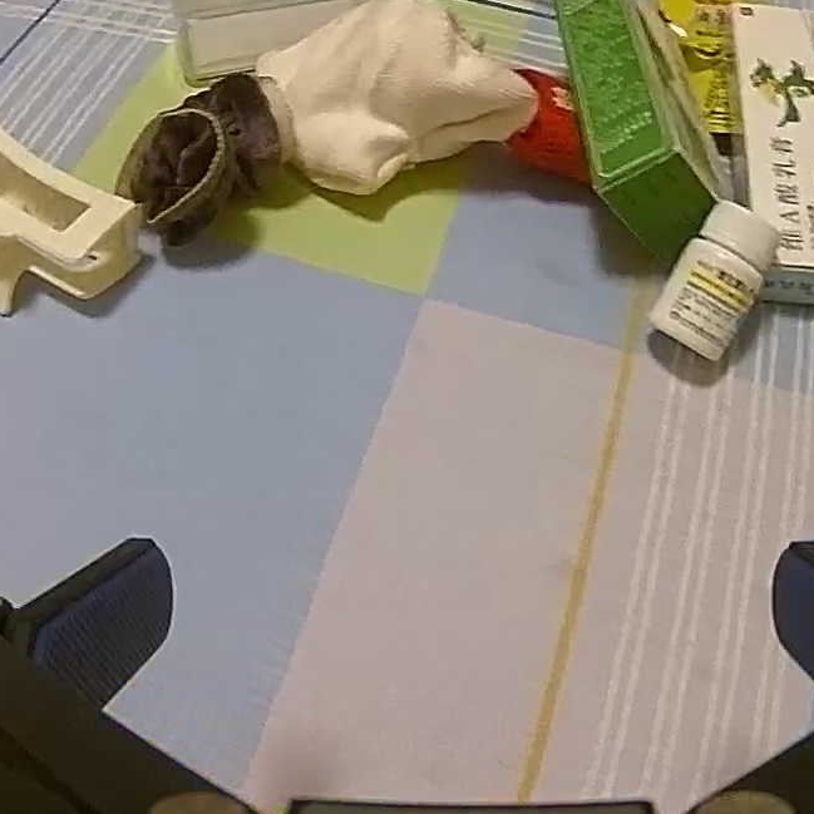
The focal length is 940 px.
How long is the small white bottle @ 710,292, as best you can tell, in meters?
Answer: 0.048 meters.
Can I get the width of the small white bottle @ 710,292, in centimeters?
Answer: 2.8 centimeters.
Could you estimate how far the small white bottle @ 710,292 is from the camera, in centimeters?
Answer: 28.7 centimeters.
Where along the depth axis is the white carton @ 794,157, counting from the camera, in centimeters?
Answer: 32.4 centimeters.
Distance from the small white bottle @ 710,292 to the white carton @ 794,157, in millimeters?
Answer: 76 millimeters.
